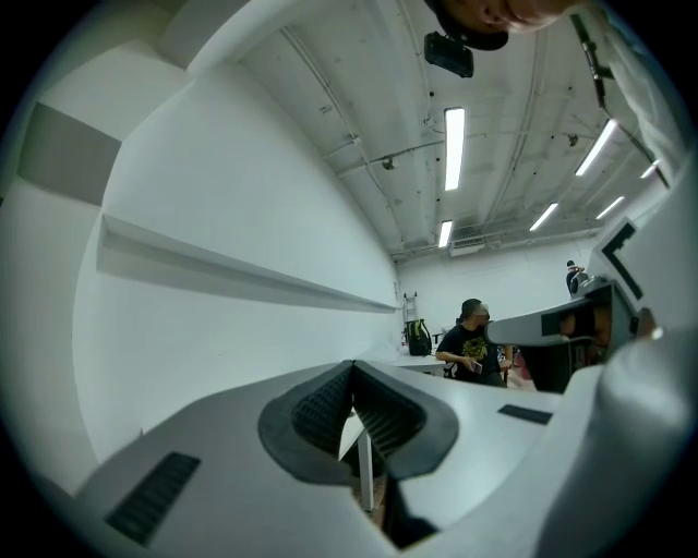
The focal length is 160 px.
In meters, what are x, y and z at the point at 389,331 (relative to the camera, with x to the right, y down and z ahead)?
(0.931, 1.216, 3.646)

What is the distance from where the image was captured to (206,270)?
638mm

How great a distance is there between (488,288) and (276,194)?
561.1cm

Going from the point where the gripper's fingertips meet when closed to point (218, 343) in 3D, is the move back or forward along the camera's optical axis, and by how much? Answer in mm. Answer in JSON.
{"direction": "forward", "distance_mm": 524}

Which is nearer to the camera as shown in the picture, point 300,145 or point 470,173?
point 300,145

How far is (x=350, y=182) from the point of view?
86.45 inches

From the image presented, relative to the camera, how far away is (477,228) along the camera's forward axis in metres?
3.724

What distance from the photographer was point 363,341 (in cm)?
221.7

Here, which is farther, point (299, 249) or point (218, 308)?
point (299, 249)

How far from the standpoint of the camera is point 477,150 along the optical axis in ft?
5.657

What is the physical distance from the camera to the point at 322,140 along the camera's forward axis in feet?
4.936

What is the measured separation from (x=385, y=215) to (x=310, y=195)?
2.054 meters

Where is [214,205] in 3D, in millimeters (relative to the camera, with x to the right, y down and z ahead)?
(-592, -325, 564)

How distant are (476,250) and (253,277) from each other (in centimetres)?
539.6

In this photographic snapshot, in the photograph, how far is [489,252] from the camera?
4170 millimetres

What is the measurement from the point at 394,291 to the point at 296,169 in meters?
3.718

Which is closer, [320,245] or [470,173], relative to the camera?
[320,245]

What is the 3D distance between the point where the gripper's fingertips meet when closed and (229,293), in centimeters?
88.5

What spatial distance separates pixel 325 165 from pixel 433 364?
2.387 metres

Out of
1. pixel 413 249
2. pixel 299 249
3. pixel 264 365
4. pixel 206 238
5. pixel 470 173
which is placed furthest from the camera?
pixel 413 249

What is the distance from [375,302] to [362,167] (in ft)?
6.491

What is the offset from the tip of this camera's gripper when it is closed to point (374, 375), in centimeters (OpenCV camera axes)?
(0.6, 0.2, -2.4)

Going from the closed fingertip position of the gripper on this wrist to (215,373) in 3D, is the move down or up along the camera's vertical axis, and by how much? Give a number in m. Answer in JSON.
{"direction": "down", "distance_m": 0.387}

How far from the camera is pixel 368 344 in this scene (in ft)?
7.700

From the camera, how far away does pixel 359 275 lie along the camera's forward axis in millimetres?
2048

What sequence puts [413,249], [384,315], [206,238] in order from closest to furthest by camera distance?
1. [206,238]
2. [384,315]
3. [413,249]

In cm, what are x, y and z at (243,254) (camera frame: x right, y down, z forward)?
(-49.8, -11.8, 69.1)
